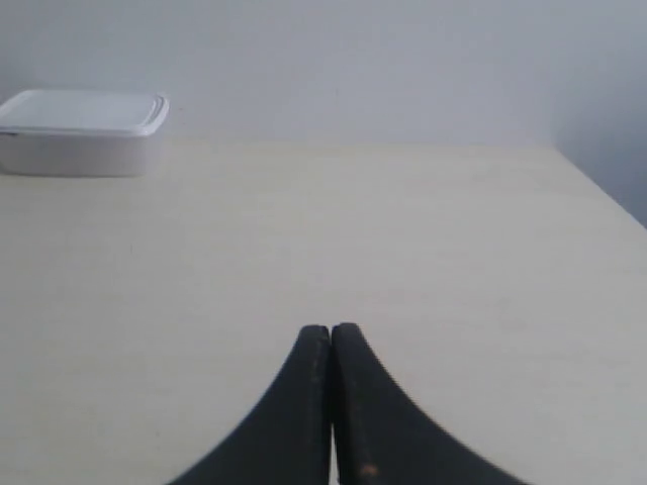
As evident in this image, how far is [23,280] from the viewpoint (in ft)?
1.419

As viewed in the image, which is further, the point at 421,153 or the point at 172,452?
the point at 421,153

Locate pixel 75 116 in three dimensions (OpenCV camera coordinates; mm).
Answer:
(-290, -125, 591)

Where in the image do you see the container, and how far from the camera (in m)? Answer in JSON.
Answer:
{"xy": [82, 132], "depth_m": 0.564}

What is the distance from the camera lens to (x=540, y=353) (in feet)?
1.320

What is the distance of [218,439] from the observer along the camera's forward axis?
0.318 meters

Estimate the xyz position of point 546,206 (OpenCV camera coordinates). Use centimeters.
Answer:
(27.7, -2.0, 62.1)

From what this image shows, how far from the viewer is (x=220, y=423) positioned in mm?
327

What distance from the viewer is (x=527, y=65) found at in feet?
2.301

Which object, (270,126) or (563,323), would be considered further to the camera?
(270,126)

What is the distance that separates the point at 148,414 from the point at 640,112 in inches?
30.94

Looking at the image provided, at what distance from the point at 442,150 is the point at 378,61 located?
16.7cm

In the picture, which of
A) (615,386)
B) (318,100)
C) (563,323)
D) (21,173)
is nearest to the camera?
(615,386)

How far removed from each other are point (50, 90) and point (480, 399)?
0.639 meters

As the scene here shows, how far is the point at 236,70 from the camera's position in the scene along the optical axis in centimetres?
67.6

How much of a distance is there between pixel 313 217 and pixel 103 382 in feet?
0.911

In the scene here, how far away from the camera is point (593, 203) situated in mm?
636

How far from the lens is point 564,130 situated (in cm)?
76.4
